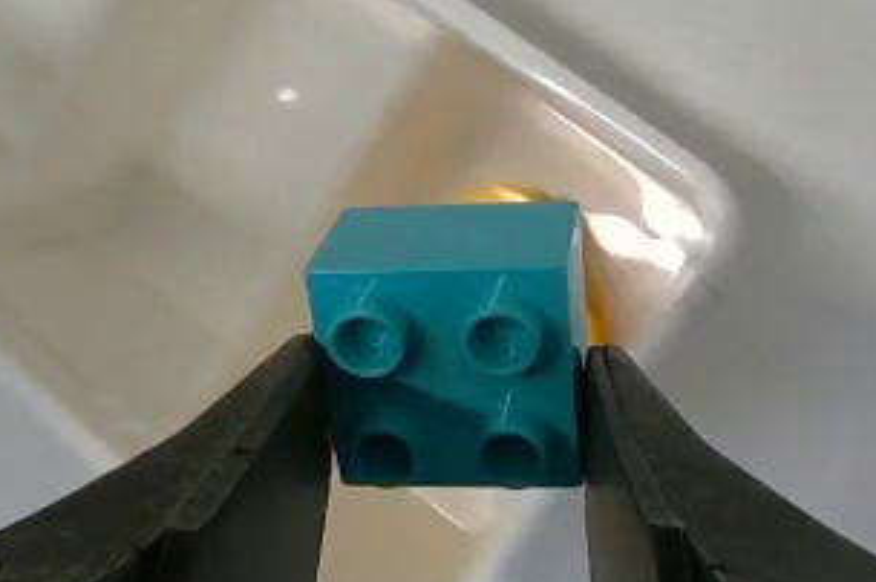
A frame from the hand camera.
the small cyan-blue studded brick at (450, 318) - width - 3 centimetres
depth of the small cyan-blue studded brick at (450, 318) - 13 centimetres
